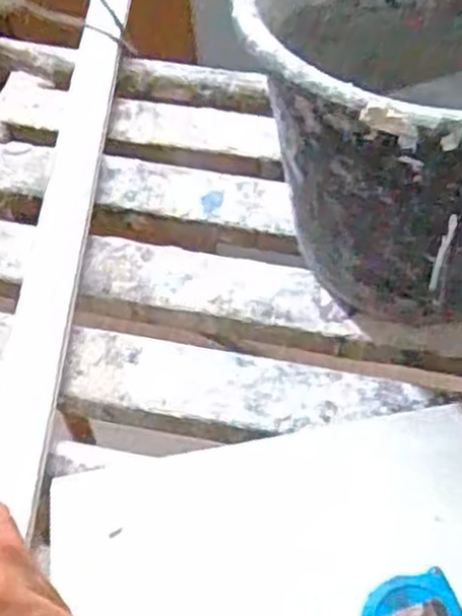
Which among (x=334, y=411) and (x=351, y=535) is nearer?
(x=351, y=535)

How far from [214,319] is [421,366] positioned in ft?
0.55

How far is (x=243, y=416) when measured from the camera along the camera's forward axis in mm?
581

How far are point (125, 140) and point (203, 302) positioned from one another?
236 mm

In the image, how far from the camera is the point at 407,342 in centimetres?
61.4

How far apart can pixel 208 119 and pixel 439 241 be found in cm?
35.8

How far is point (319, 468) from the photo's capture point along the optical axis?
519mm

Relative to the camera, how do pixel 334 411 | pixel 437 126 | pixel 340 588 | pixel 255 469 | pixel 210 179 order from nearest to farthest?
pixel 437 126, pixel 340 588, pixel 255 469, pixel 334 411, pixel 210 179

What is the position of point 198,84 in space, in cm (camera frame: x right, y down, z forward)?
(-3.4, -23.2, 83.5)

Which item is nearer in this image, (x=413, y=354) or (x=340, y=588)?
(x=340, y=588)

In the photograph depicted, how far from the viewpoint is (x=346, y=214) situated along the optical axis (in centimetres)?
54.4

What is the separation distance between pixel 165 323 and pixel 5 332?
0.12m

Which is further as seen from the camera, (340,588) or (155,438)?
(155,438)

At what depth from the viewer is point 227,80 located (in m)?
0.82

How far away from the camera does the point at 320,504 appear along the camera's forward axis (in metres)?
0.50

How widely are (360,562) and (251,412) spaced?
14.1 cm

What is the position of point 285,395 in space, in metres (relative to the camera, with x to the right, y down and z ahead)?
(0.040, 0.063, 0.584)

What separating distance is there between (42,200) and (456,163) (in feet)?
1.37

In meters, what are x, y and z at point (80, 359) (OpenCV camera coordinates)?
(-0.113, 0.039, 0.620)

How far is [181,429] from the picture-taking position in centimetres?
58.9

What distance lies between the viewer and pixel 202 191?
2.365 feet

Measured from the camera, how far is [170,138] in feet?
2.61

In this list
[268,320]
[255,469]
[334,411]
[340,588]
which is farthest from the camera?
[268,320]
